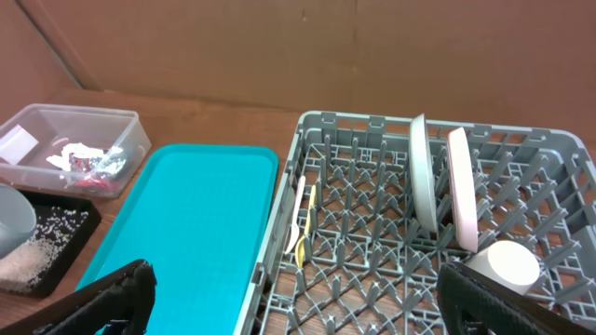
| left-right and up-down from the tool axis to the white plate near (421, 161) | right: 162 mm, down: 85 mm |
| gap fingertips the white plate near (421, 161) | 342 mm |
